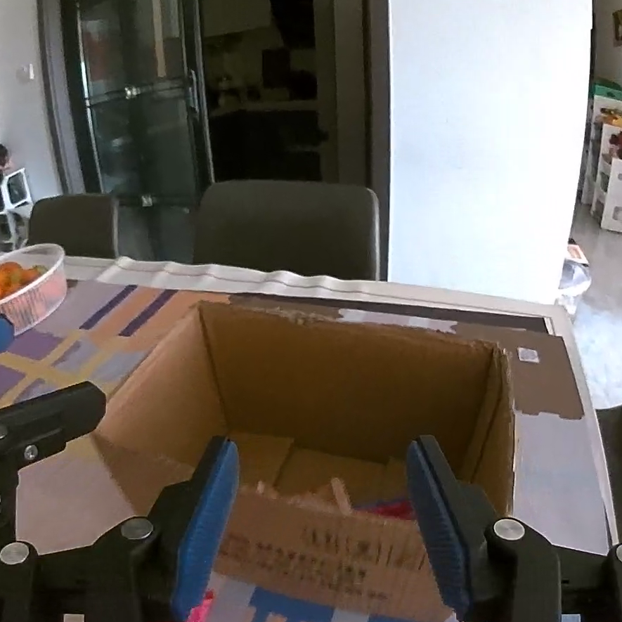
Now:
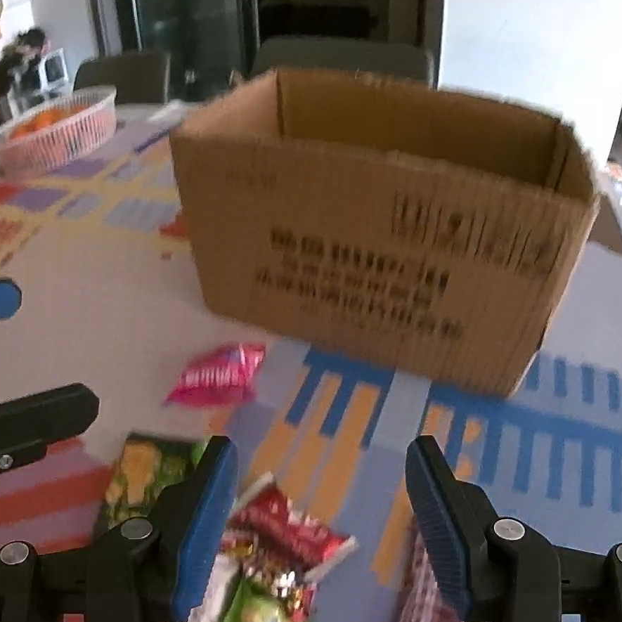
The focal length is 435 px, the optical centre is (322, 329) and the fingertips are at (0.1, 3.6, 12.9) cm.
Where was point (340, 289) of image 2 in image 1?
[271, 564]
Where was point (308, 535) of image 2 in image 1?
out of view
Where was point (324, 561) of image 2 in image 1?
out of view
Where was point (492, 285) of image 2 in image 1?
[407, 579]
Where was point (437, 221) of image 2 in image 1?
[346, 544]
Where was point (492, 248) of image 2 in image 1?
[402, 561]
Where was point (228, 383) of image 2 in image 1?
out of view
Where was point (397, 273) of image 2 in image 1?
[319, 564]
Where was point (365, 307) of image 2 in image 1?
[297, 577]
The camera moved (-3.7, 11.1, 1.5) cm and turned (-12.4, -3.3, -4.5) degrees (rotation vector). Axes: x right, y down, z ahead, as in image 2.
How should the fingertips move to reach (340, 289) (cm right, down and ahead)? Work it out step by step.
Same point in image 1: (271, 564)
Lens distortion: too large to triangulate
Depth ≈ 25.3 cm
Right of the camera = (x − centre x) × depth ÷ focal length = (340 − 322) × 25.3 ÷ 435 = 1.0 cm
Down from the camera = (y − centre y) × depth ÷ focal length = (289 − 329) × 25.3 ÷ 435 = -2.3 cm
Offset = (right, down, depth) − fingertips = (1.0, -2.3, 25.3) − (0.1, 3.6, 12.9) = (0.9, -5.9, 12.4) cm
Between the fingers? no
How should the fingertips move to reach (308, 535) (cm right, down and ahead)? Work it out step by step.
Same point in image 1: out of view, so can't triangulate
Depth ≈ 19.3 cm
Right of the camera ≈ -0.7 cm
Down from the camera ≈ 9.9 cm
Offset = (right, down, depth) − fingertips = (-0.7, 9.9, 19.3) − (0.1, 3.6, 12.9) = (-0.8, 6.3, 6.4) cm
Between the fingers? no
